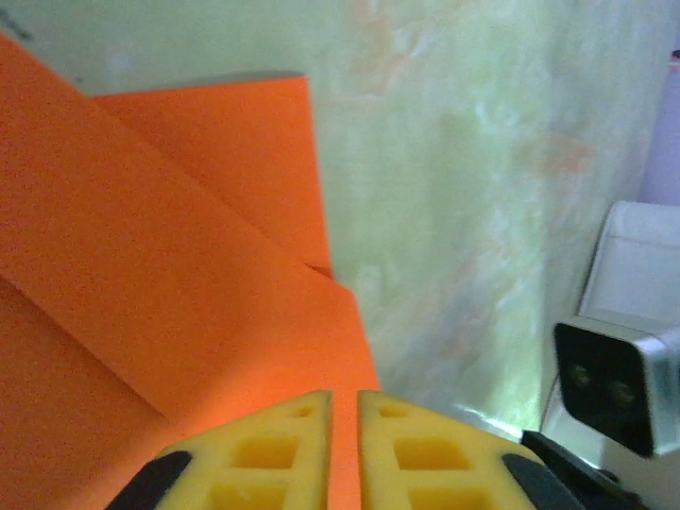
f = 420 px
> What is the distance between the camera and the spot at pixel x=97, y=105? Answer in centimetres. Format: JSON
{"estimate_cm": 6.8}
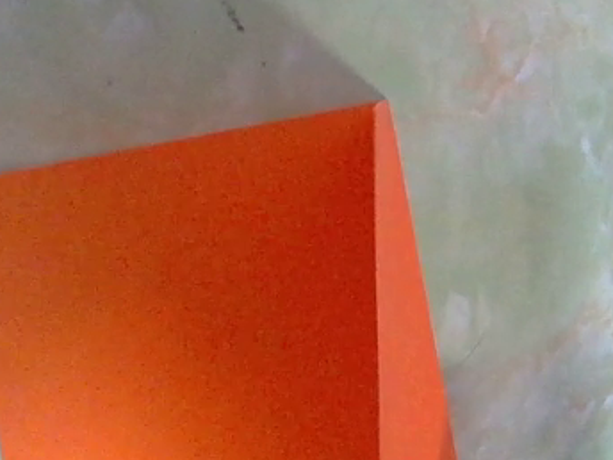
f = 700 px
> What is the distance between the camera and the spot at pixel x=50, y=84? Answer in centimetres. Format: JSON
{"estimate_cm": 11.3}
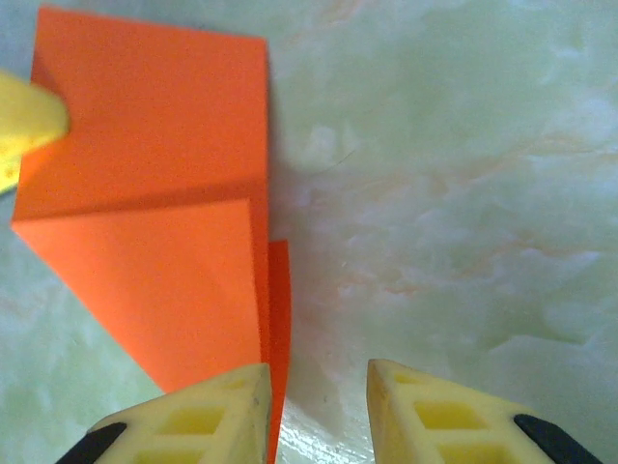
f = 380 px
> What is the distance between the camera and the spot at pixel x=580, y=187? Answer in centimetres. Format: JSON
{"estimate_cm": 12.1}
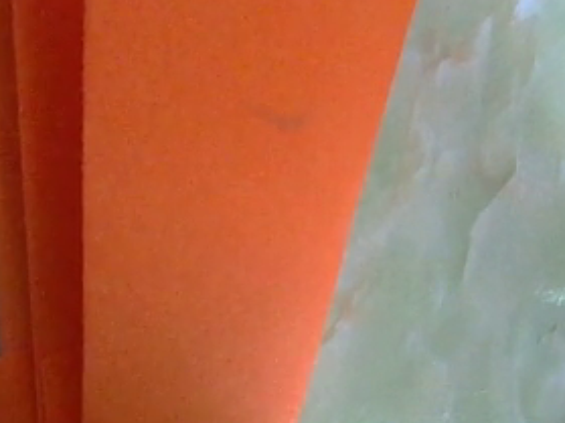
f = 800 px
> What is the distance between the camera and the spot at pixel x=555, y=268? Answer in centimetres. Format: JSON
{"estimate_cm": 16.5}
